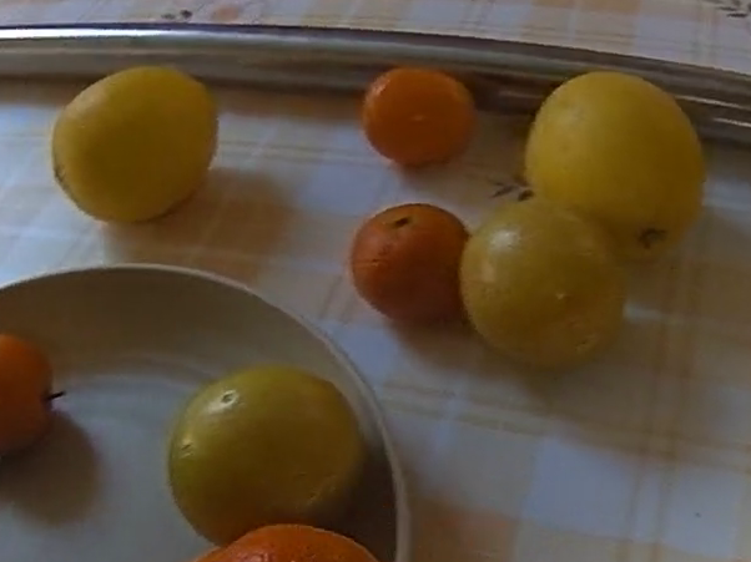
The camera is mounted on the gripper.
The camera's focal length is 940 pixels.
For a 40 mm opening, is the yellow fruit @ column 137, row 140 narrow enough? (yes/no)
no
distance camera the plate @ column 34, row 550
254 mm
